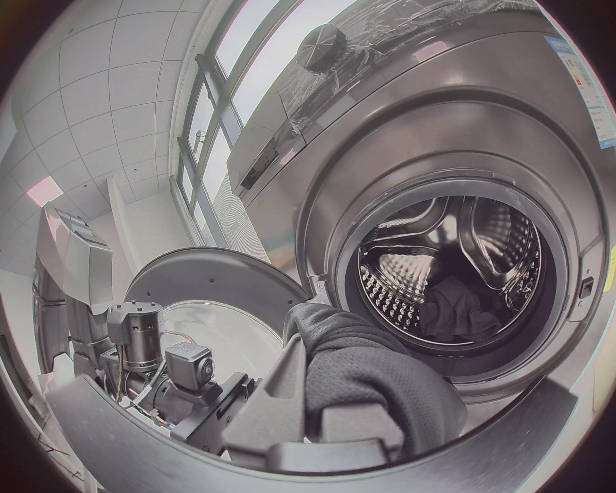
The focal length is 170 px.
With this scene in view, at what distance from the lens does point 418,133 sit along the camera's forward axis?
0.115 metres

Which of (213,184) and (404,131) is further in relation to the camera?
(213,184)

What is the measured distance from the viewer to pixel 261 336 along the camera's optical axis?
248mm

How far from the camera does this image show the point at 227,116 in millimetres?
1163

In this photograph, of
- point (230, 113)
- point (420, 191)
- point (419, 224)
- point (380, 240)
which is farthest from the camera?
point (230, 113)

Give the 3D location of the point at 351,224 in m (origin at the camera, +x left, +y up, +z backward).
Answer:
(-0.052, 0.026, -0.200)

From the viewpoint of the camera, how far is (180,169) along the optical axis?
2706 millimetres

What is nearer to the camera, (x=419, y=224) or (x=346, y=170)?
(x=346, y=170)

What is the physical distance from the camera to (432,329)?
263 millimetres

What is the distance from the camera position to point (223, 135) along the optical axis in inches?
56.89

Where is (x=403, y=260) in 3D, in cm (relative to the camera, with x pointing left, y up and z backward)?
(-28.3, -4.3, -46.0)

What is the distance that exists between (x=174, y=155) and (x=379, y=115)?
3816mm

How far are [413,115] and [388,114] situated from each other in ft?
0.075

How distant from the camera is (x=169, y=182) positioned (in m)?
2.919

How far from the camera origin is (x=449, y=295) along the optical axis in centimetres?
26.7

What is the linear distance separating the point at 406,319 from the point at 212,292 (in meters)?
0.388

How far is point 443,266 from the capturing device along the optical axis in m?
0.372

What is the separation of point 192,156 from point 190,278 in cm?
290.6

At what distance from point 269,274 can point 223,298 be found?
3.29 inches

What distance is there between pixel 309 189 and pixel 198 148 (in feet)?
8.175

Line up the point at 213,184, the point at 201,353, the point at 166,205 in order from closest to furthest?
the point at 201,353 < the point at 213,184 < the point at 166,205

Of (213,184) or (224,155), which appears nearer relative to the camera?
(224,155)

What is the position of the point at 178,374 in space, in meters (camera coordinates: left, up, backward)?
(0.109, -0.108, -0.094)
